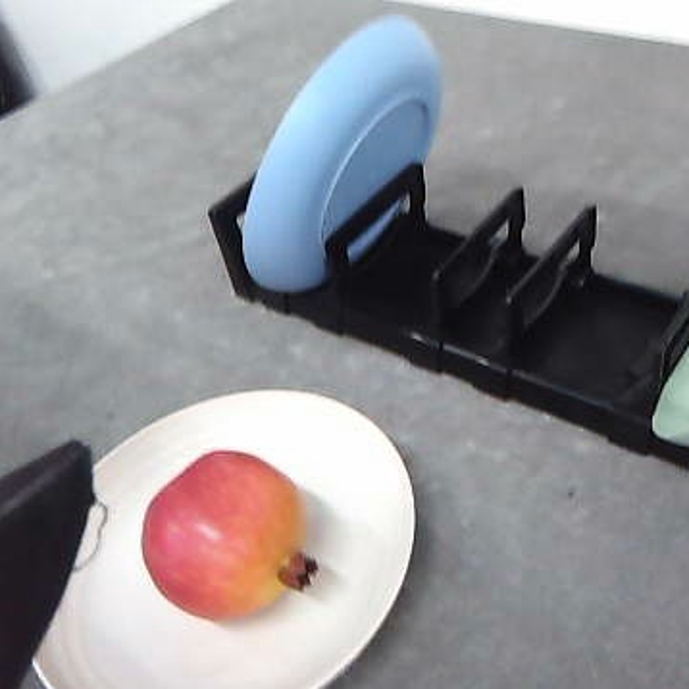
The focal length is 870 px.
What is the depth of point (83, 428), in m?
0.564
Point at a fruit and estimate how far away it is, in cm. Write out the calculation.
Position in the image: (226, 526)
Edges: (144, 561), (303, 508)
Span in the image = √((303 − 144)² + (561 − 508)²) = 168 px
Physical span ≈ 7.7 cm
Distance from the camera = focal length × physical span / span in the image = 870 × 7.7 / 168 = 39.9 cm
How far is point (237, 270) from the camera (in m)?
0.627
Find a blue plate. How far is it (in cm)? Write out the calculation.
Position in the image: (357, 126)
Edges: (247, 264), (430, 41)
Span in the image = √((430 − 247)² + (264 − 41)²) = 288 px
Physical span ≈ 18.7 cm
Distance from the camera = focal length × physical span / span in the image = 870 × 18.7 / 288 = 56.5 cm
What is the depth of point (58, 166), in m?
0.854
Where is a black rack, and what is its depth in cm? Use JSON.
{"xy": [566, 339], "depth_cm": 55.5}
